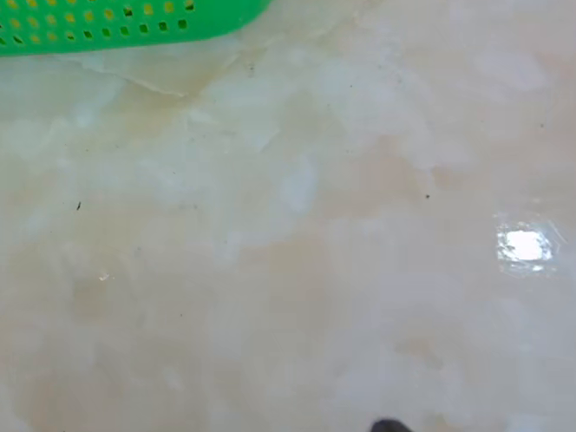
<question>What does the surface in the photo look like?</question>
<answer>It is a shiny, pale cream surface with a marble-like pattern.</answer>
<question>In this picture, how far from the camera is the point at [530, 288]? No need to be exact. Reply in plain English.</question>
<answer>The depth at the point at [530, 288] is 194 millimeters.</answer>
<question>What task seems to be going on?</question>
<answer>Unclear; no object is being handled in view</answer>
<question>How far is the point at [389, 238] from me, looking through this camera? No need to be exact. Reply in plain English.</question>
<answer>Along the camera's viewing axis, the point at [389, 238] is 199 millimeters out.</answer>
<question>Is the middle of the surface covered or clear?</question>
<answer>Clear, apart from a few tiny specks</answer>
